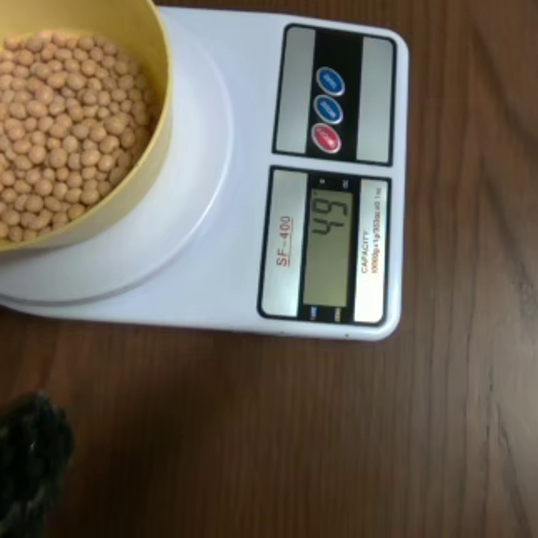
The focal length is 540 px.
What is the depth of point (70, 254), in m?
0.214
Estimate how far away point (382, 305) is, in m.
0.236
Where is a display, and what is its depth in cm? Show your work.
Pixel: (328, 249)
Endpoints: (324, 306), (332, 191)
Size in pixels = sqrt((332 - 324)^2 + (306 - 191)^2) = 115 px
True size ≈ 5.2 cm
Distance from the camera = focal length * true size / size in pixels = 540 * 5.2 / 115 = 24.4 cm
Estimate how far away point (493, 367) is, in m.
0.246
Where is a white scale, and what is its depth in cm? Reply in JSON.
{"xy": [255, 247], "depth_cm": 23.5}
